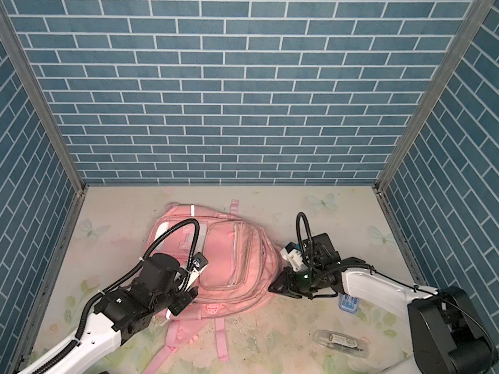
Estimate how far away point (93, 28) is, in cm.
83.6
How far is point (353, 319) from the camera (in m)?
0.90
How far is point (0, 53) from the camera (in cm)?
83.0
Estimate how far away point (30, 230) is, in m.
0.94
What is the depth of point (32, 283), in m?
0.97
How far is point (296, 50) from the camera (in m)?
0.88
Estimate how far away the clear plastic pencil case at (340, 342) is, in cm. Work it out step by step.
Physical size ≈ 14.6 cm
Edges: (313, 335), (368, 349)
Size in the image = √((368 - 313)² + (349 - 335)²) = 57 px
Focal length ≈ 320 px
Depth = focal length × physical size / size in the image = 320 × 14.6 / 57 = 82.0 cm
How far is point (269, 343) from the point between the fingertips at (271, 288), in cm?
14.5
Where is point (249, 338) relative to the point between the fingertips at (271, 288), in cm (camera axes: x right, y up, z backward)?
-6.5, -12.7, 2.8
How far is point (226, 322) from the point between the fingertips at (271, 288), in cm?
15.9
